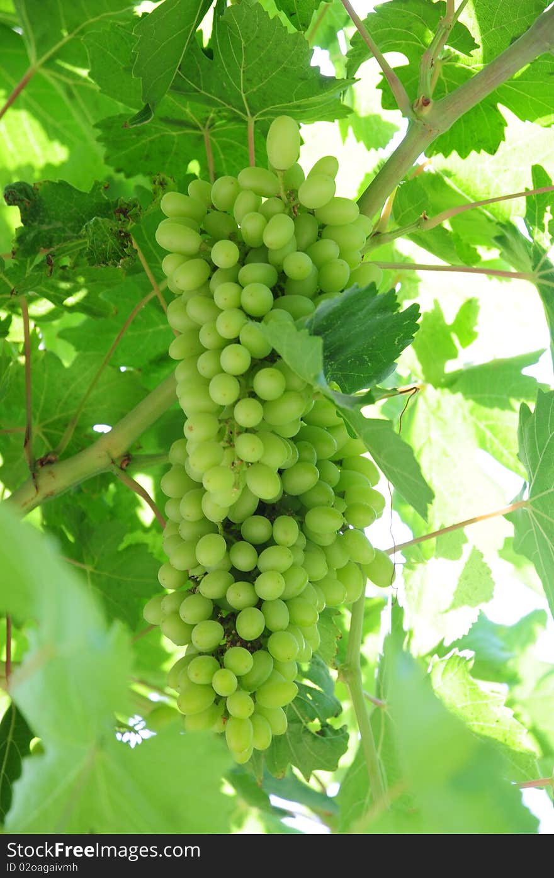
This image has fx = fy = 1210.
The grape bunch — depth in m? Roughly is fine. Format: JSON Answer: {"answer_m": 0.47}
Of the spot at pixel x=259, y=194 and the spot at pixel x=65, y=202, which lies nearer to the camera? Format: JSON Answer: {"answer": "spot at pixel x=259, y=194"}
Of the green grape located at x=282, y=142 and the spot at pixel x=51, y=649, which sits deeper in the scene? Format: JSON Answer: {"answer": "green grape located at x=282, y=142"}
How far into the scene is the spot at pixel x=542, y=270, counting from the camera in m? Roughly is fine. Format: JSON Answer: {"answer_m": 0.66}
